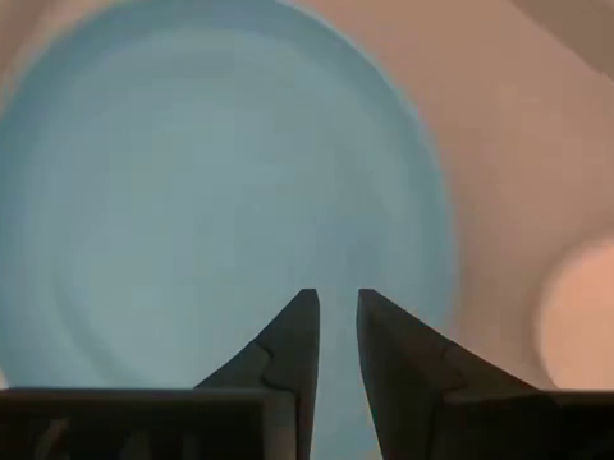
The blue plate at (206, 219) has a depth from the camera of 8.5 inches.
The spot at pixel (507, 182) has a depth from the camera of 7.5 inches.
The spot at pixel (577, 86) has a depth from the camera of 7.1 inches.
The spot at pixel (379, 286) has a depth from the camera of 7.9 inches.
The spot at pixel (535, 146) has a depth from the camera of 7.3 inches.
